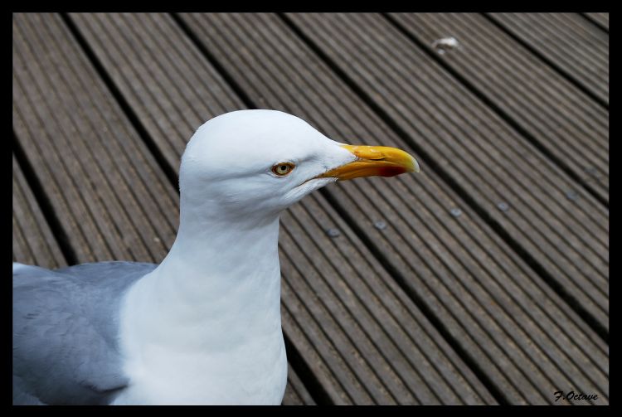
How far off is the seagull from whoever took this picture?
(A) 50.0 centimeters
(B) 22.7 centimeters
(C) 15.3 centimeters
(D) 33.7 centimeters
A
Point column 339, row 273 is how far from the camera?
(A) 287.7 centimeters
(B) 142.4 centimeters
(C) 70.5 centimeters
C
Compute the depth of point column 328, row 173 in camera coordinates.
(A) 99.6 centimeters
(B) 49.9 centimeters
B
